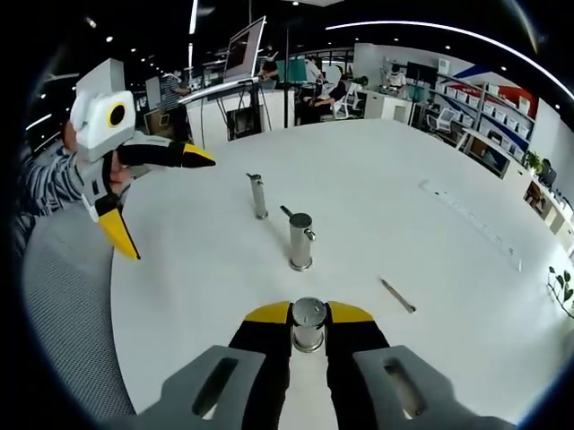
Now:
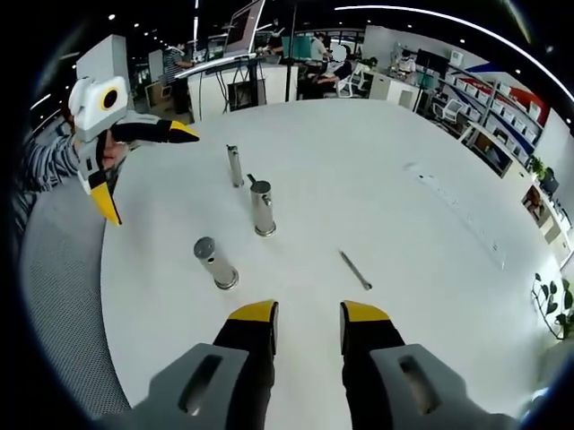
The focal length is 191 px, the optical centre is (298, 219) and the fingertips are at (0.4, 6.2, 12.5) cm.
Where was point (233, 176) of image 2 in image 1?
[256, 206]
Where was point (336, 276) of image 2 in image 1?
[379, 302]
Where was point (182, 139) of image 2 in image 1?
[197, 163]
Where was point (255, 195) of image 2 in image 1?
[294, 229]
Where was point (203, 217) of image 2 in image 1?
[226, 251]
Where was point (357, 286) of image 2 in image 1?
[401, 311]
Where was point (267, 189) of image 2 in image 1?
[309, 222]
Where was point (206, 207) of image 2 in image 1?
[229, 240]
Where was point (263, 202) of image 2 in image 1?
[306, 237]
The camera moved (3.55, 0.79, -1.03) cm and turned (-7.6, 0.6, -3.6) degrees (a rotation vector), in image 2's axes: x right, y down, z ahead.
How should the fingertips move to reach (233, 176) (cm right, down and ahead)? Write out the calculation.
Match in image 1: (256, 206)
Lens distortion: too large to triangulate
Estimated depth ≈ 25.0 cm
Right of the camera ≈ -9.1 cm
Down from the camera ≈ -6.0 cm
From the fingertips = (right, down, depth) − fingertips = (-9.1, -6.0, 25.0) − (0.4, 6.2, 12.5) = (-9.5, -12.2, 12.5) cm
Between the fingers? no
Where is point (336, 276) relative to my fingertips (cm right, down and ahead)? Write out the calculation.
Match in image 1: (379, 302)
Lens distortion: too large to triangulate
Estimated depth ≈ 18.9 cm
Right of the camera ≈ 3.9 cm
Down from the camera ≈ 6.0 cm
From the fingertips = (right, down, depth) − fingertips = (3.9, 6.0, 18.9) − (0.4, 6.2, 12.5) = (3.5, -0.2, 6.4) cm
Between the fingers? no
